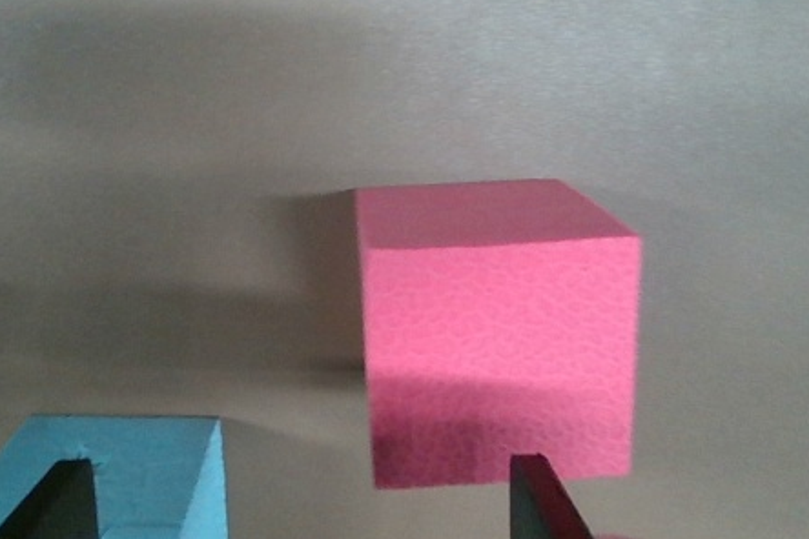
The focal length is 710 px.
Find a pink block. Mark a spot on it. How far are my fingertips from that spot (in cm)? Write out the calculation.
Where the fingertips would meet: at (303, 467), depth ≈ 16.4 cm
Pink block: at (498, 284), depth ≈ 15.2 cm
Ahead = object depth − fingertip depth = 15.2 − 16.4 = -1.2 cm
Right of the fingertips ≈ 4.3 cm
Down from the fingertips ≈ -4.4 cm
Total distance = √(ahead² + right² + down²) = √((-1.2)² + 4.3² + (-4.4)²) = 6.3 cm
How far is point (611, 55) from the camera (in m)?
0.196
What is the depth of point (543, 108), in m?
0.199
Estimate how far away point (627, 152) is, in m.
0.203
